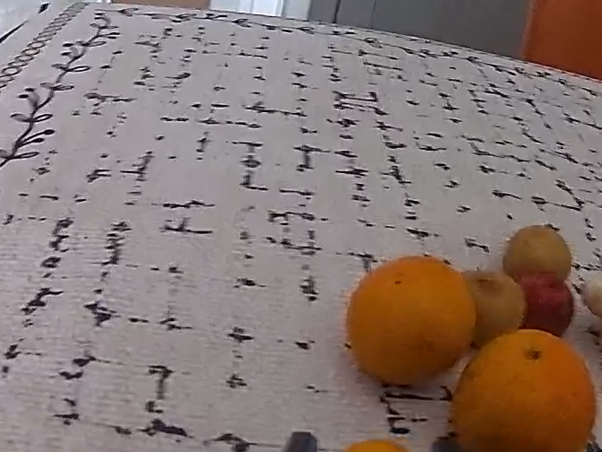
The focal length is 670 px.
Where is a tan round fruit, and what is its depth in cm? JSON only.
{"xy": [536, 248], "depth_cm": 24.6}
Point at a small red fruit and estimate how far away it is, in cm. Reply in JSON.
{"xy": [546, 292], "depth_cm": 22.9}
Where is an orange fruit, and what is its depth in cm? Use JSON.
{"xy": [520, 414], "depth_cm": 16.8}
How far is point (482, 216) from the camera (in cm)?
28.4
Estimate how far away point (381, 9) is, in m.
1.602
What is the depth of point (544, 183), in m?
0.327
